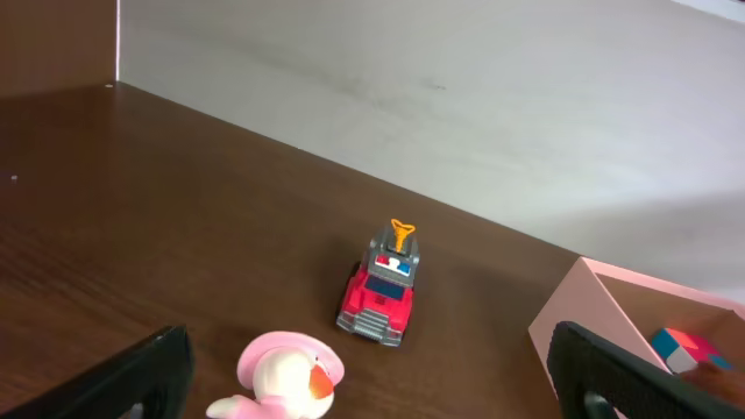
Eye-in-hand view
### A box must be placed so both the toy and the multicoloured puzzle cube at pixel x=683, y=349 are to its right in the image. Which one should it sit just beside, the toy or the multicoloured puzzle cube at pixel x=683, y=349?
the toy

### Would turning the camera right reduce the error in centring the multicoloured puzzle cube at pixel x=683, y=349?
yes

